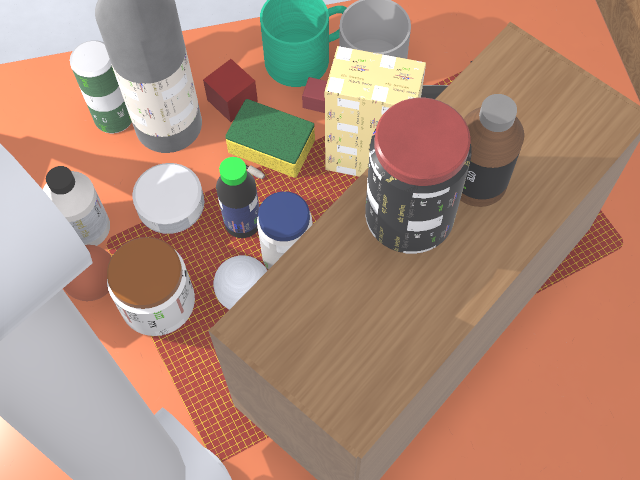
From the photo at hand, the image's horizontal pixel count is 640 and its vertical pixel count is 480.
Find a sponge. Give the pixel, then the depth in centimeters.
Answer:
(270, 137), 117.6 centimeters

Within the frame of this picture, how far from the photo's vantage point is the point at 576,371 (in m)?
1.085

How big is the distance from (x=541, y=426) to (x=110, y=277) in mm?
509

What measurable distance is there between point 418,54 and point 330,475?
1.976ft

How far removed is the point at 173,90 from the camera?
1105 mm

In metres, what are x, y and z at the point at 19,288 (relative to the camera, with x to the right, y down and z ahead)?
(-0.157, 0.025, 0.492)

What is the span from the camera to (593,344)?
1.099 m

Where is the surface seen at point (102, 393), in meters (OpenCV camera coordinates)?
(-0.151, 0.107, 0.653)

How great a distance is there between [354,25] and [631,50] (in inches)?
16.93

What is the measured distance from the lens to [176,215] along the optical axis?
3.731ft

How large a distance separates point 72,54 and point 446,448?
0.634 metres

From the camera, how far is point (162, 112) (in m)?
1.132

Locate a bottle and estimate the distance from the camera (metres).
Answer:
(492, 150), 0.809 metres

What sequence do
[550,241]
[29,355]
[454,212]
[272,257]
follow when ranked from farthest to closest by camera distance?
[272,257], [550,241], [454,212], [29,355]

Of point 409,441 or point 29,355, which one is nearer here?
point 29,355

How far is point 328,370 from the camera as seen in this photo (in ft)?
2.710

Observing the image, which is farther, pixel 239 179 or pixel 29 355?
pixel 239 179

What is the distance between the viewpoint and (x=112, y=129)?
3.990 ft

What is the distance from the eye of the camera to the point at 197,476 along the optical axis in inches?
34.55
